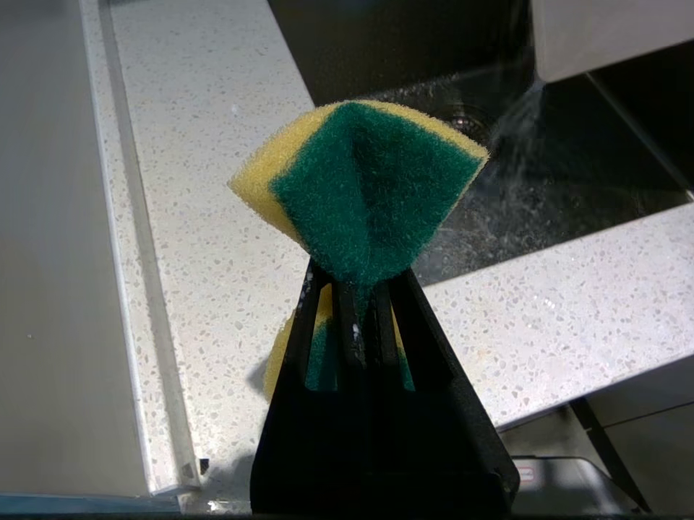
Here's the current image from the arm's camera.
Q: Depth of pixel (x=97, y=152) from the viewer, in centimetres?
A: Around 31.6 centimetres.
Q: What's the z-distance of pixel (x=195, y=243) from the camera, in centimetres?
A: Close to 33.9 centimetres.
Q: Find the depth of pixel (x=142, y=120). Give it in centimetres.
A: Roughly 38.8 centimetres from the viewpoint.
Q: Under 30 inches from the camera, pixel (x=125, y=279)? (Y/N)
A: Y
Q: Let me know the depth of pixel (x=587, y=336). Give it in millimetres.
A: It's about 325 millimetres away.
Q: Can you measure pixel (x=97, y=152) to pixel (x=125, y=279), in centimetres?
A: 10.3 centimetres
